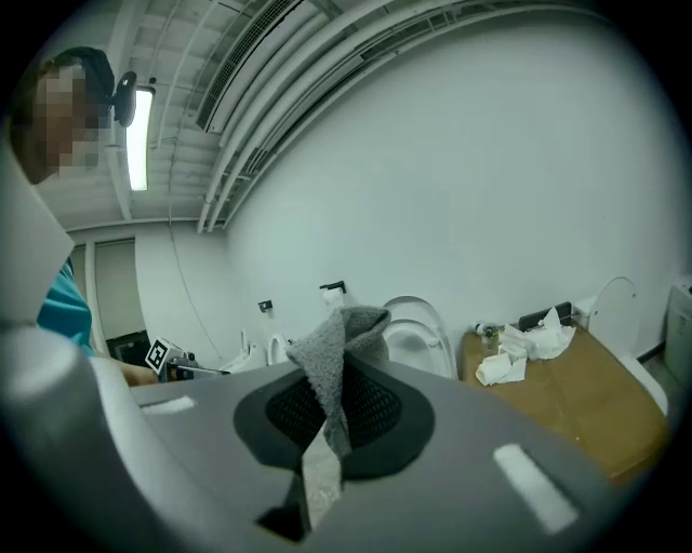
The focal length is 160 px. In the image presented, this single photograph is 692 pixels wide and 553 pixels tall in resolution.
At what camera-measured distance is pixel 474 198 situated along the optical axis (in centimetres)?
66.7

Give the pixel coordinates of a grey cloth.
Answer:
(337, 355)

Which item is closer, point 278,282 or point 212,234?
point 278,282

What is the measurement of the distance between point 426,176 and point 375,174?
322mm

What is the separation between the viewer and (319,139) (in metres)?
1.146

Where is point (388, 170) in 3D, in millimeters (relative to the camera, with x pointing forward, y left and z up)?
(902, -279, 636)

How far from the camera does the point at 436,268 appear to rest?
0.839 metres

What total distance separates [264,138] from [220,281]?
2149mm

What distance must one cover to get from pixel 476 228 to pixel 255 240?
2121 mm

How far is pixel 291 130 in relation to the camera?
122.4cm

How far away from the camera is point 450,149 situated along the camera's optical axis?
2.222 ft

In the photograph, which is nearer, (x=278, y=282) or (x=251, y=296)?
(x=278, y=282)

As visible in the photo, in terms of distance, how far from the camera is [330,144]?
3.599 ft

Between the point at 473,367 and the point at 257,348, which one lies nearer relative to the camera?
the point at 473,367

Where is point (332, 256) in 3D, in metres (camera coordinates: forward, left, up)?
(1.237, 0.087, 0.120)

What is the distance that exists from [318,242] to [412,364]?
1.061 m

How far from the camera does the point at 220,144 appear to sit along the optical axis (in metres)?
1.055

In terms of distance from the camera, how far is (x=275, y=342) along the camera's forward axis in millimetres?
1312
